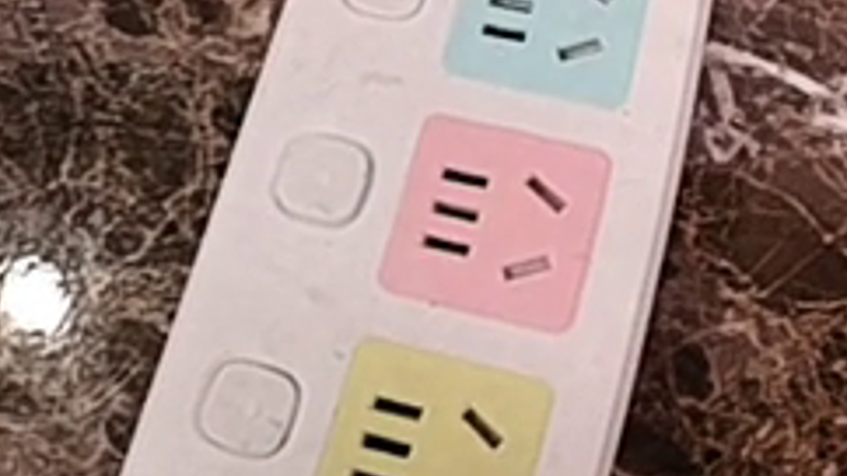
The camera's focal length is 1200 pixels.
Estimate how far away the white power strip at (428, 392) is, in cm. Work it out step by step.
Physical span ~ 7.7 cm
Edges: (181, 305), (613, 457)
Apparent span = sqrt((613 - 181)**2 + (457 - 305)**2) = 458 px
Distance = focal length * physical span / apparent span = 1200 * 7.7 / 458 = 20.2 cm
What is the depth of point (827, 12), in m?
0.232
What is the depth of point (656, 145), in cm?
19.8
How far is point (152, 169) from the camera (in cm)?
25.0
